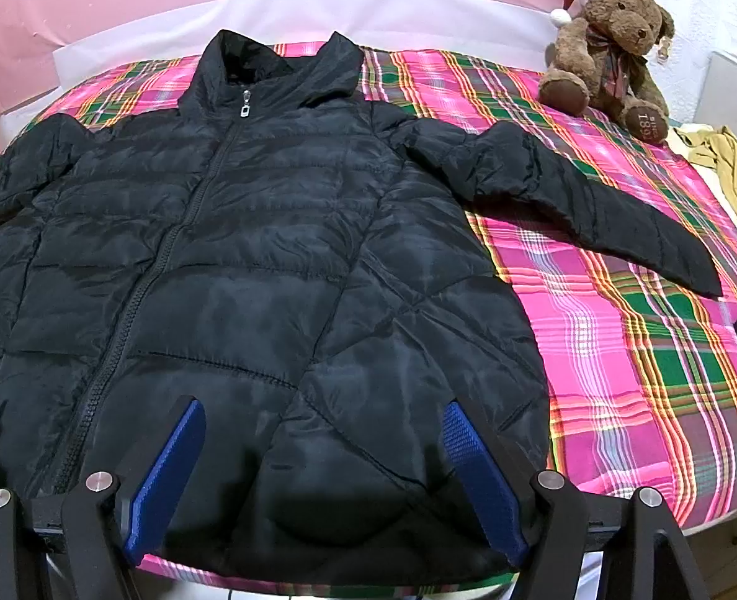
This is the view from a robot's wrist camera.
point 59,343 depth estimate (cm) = 19
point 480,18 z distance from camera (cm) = 73
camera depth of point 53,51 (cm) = 66
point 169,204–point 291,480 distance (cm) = 27
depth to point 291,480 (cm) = 16
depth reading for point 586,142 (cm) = 56
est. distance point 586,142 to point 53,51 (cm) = 139
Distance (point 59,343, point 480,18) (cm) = 102
